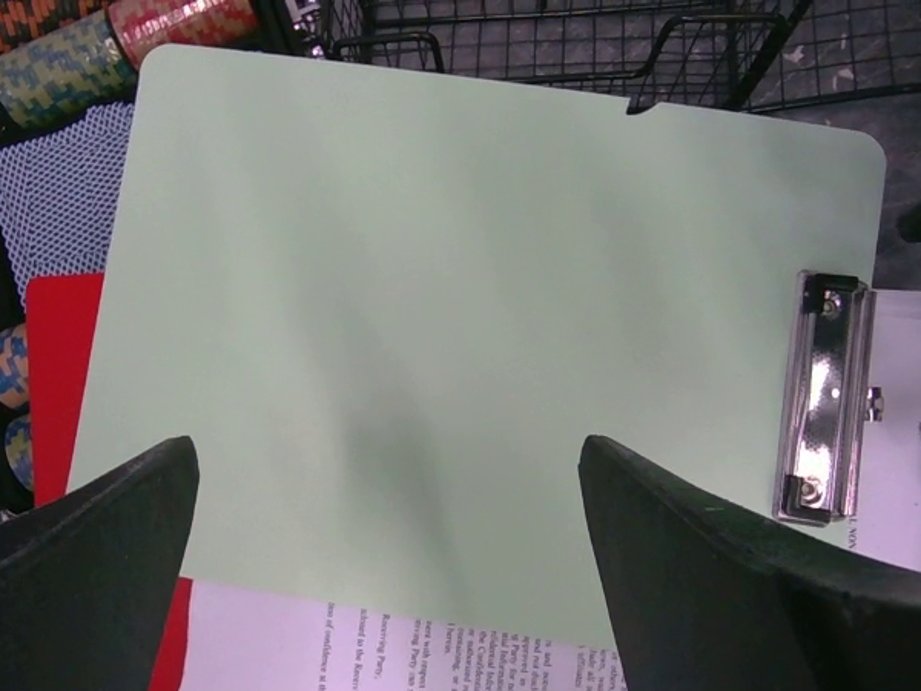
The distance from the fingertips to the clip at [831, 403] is 20.3 centimetres.
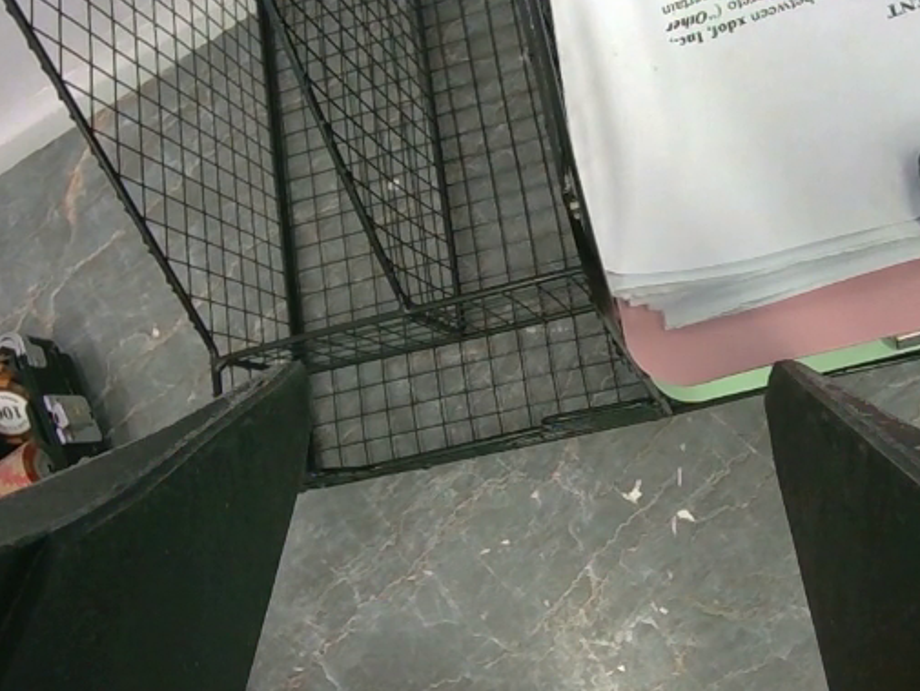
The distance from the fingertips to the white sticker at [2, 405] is 39.0 centimetres.
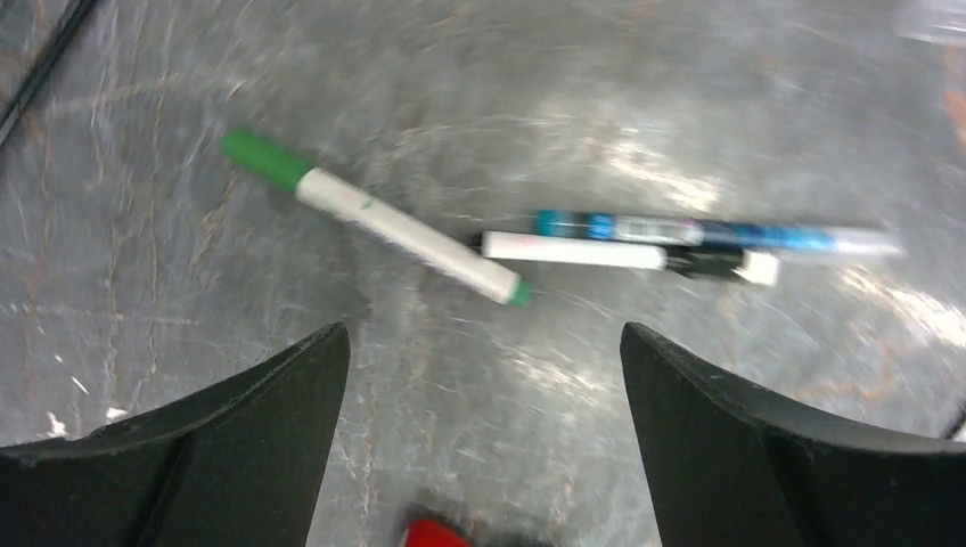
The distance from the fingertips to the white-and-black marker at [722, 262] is 10.1 centimetres.
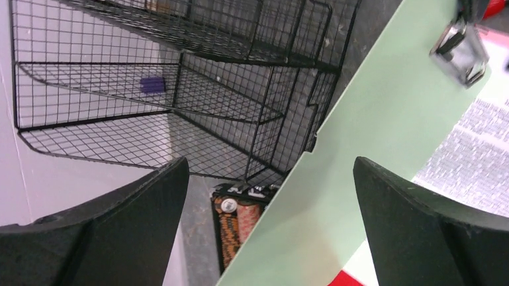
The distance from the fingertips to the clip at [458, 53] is 13.9 centimetres.
